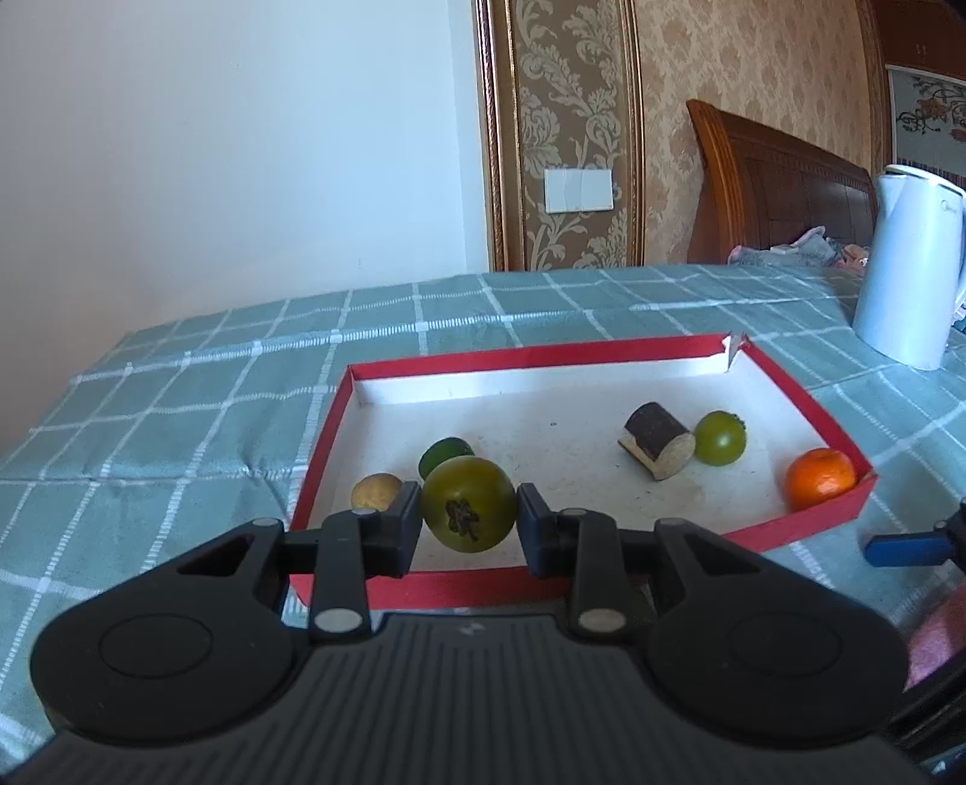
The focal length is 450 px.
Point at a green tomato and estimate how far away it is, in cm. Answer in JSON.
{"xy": [468, 494], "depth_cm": 13.5}
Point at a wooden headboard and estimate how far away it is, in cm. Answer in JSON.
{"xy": [773, 186], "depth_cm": 104.6}
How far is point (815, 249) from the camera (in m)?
1.098
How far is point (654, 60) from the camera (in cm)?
83.2
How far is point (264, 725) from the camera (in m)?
0.037
